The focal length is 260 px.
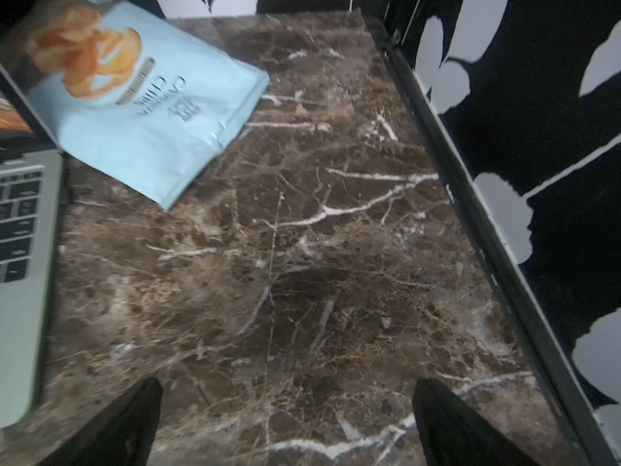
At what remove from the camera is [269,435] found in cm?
17.1

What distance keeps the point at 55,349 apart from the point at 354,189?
278 mm

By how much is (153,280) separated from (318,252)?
14.1 cm

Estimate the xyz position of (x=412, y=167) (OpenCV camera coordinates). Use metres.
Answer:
(0.108, -0.065, 0.294)

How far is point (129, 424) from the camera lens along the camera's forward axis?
0.227ft

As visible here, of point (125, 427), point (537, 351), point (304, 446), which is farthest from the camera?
point (537, 351)

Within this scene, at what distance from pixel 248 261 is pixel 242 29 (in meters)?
0.328

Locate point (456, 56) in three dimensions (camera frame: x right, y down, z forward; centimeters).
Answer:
(17.8, -20.4, 34.9)

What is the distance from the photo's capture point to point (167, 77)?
0.872 feet

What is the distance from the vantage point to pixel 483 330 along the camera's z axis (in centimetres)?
22.7

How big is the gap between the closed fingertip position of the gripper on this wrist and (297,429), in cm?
10.9

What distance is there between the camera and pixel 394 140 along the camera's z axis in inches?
12.12

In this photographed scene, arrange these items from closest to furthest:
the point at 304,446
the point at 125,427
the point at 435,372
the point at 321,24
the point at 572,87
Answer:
the point at 125,427 < the point at 304,446 < the point at 435,372 < the point at 572,87 < the point at 321,24

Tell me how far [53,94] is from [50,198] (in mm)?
99

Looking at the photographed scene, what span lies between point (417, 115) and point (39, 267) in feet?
1.336

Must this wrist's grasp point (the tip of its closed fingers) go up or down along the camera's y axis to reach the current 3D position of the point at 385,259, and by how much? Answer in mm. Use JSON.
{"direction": "up", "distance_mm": 31}

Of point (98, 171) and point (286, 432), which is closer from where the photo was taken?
point (286, 432)

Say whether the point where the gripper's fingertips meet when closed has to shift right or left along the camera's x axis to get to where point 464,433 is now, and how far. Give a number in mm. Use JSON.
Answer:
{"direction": "right", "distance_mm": 49}

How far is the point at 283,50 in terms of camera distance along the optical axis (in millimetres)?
356

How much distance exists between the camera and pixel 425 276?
24.0 cm

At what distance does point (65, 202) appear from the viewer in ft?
0.714

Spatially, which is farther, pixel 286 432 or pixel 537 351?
pixel 537 351

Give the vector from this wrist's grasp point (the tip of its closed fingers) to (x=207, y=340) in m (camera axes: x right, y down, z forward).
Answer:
(-0.070, 0.023, 0.096)

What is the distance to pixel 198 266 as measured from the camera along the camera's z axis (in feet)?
0.698

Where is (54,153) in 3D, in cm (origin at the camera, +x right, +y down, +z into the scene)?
(-24.0, -7.0, 22.3)

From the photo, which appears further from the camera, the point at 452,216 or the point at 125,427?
the point at 452,216

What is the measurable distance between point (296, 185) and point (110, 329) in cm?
19.5
